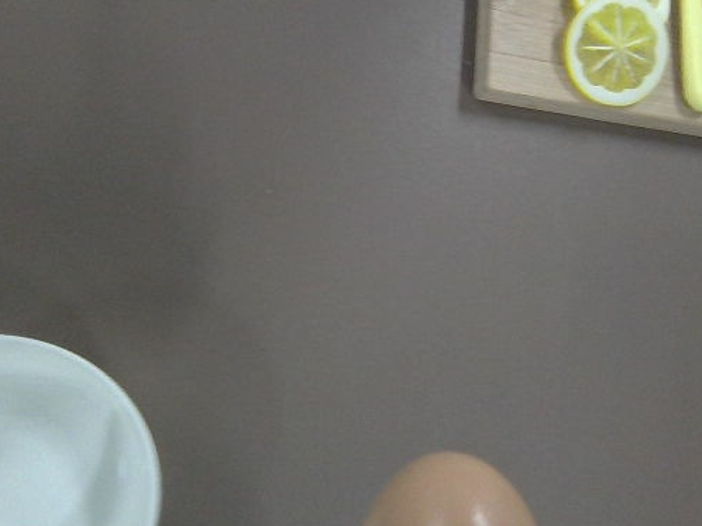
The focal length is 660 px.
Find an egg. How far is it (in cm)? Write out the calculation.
Pixel: (447, 512)
Edge pixels: (371, 508), (527, 508)
Size in the image = 527 - 371 = 156 px
Actual size ≈ 3.9 cm
Distance = focal length · actual size / size in the image = 660 · 3.9 / 156 = 16.5 cm
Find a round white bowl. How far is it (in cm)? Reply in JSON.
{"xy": [52, 456], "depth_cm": 26.5}
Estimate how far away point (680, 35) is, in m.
0.347
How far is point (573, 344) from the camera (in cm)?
33.5
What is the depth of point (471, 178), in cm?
32.8
